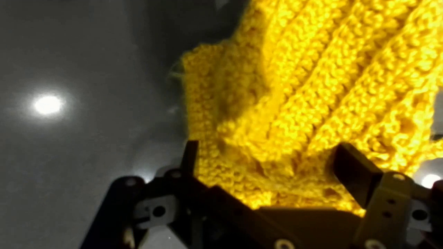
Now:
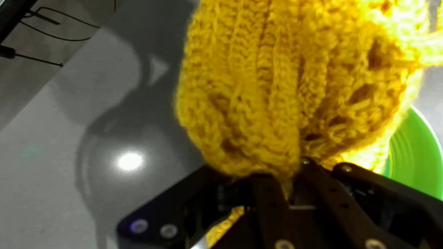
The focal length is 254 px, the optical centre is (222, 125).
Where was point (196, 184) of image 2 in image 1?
on the gripper
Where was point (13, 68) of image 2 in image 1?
out of view
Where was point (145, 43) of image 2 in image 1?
out of view
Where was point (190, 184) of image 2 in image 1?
on the gripper
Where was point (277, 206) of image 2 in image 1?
on the gripper
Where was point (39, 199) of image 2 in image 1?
[75, 109]
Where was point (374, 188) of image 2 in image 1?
on the gripper
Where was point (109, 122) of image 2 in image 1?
out of view
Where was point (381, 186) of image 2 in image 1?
on the gripper
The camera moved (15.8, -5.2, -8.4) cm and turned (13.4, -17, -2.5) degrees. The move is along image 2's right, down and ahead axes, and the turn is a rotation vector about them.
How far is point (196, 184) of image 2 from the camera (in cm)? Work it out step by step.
Same point in image 1: it moves with the camera, so can't triangulate
Estimated depth ≈ 10.6 cm
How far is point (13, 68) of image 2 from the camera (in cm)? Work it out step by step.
Same point in image 1: out of view, so can't triangulate
Estimated depth ≈ 145.8 cm
